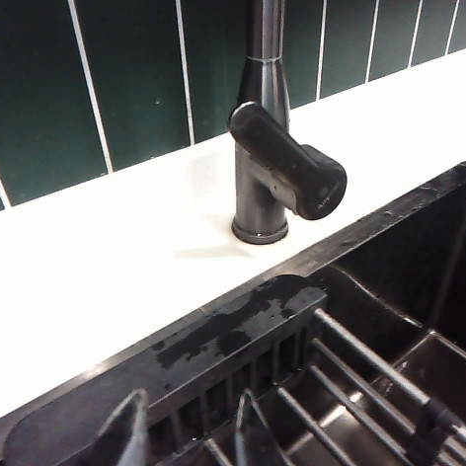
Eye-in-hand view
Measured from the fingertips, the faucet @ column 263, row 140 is 170 millimetres away.
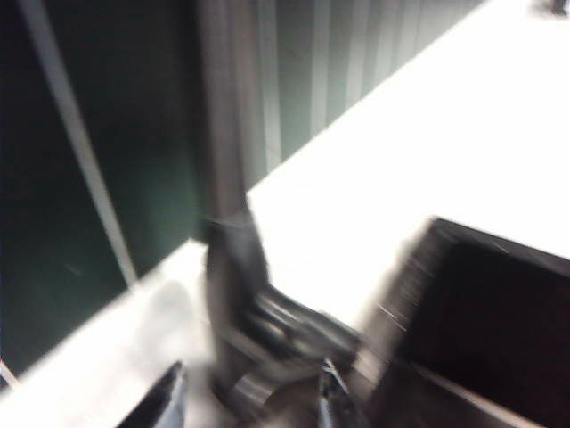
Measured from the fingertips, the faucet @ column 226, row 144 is 91 millimetres away.
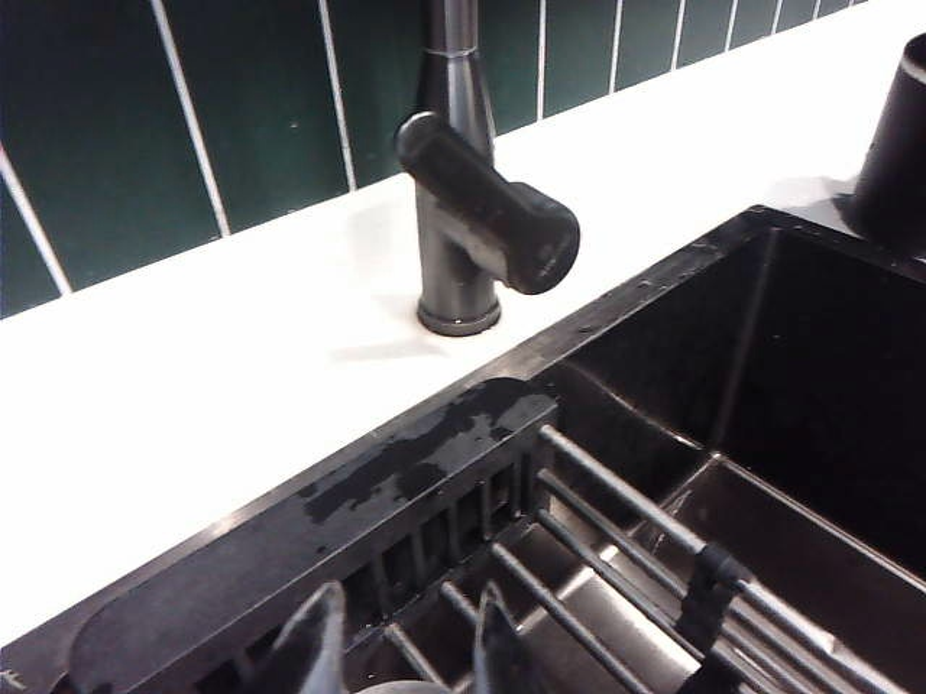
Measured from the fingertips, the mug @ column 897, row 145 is 449 millimetres away.
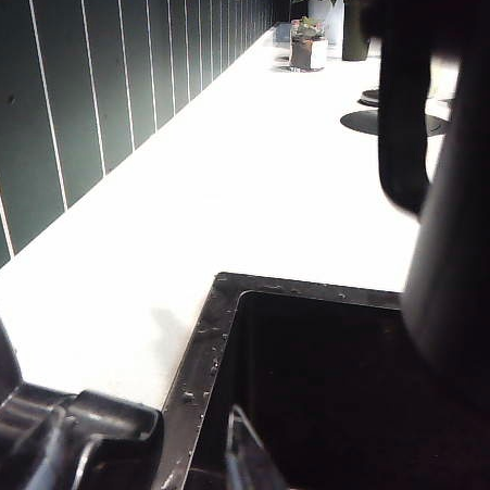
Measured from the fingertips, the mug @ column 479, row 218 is 75 millimetres away.
